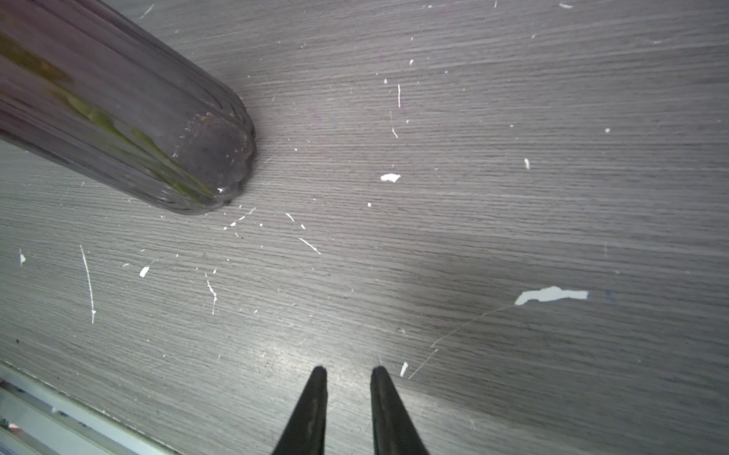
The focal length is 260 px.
> What's the camera's distance to the surface at [543, 293]?
14.9 centimeters
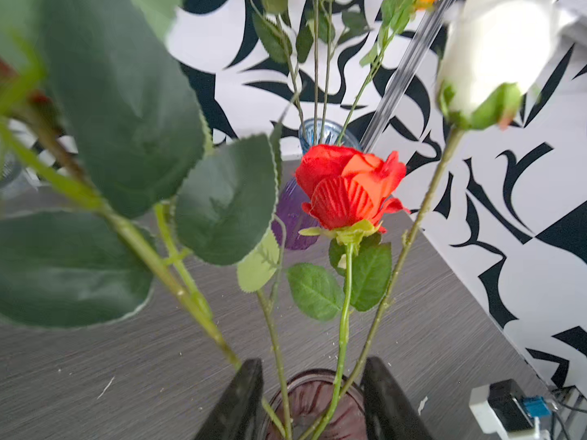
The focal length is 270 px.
> What's the camera's distance to the surface at [249, 235]?
9.1 centimeters
